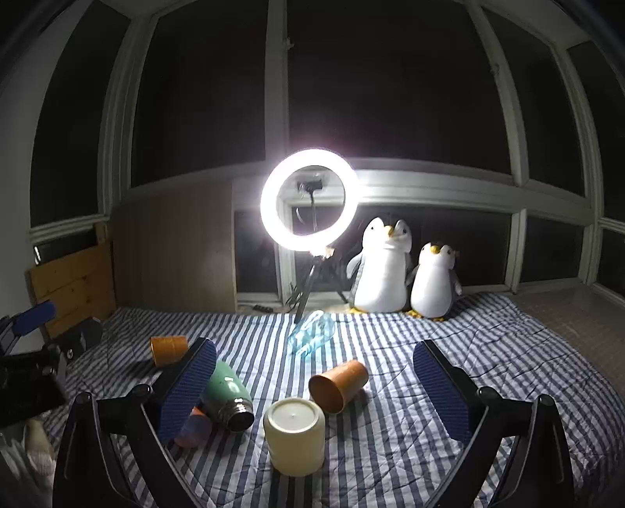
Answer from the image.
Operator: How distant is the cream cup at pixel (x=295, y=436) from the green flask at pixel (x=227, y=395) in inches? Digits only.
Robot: 5.3
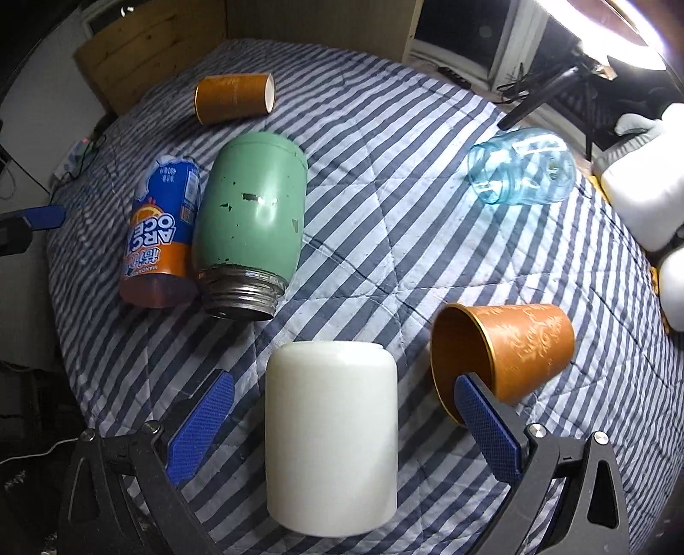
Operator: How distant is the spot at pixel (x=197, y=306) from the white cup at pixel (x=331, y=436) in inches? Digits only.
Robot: 5.7
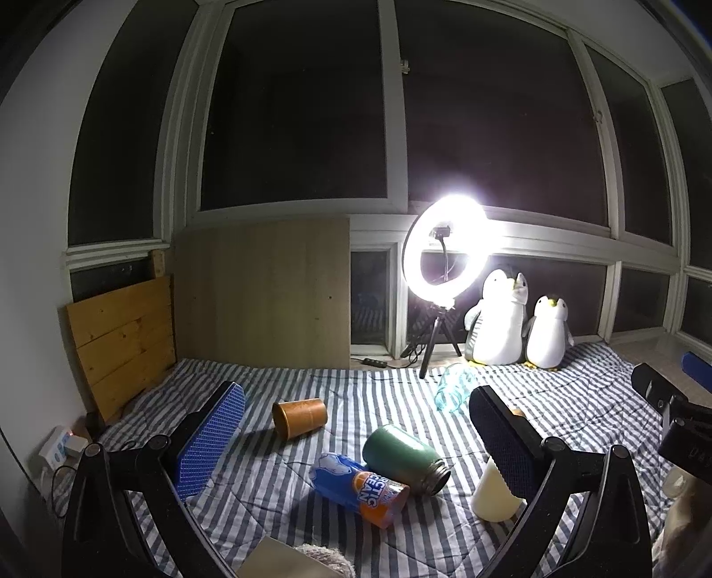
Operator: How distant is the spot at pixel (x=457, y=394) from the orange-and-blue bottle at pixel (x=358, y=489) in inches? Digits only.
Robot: 13.2
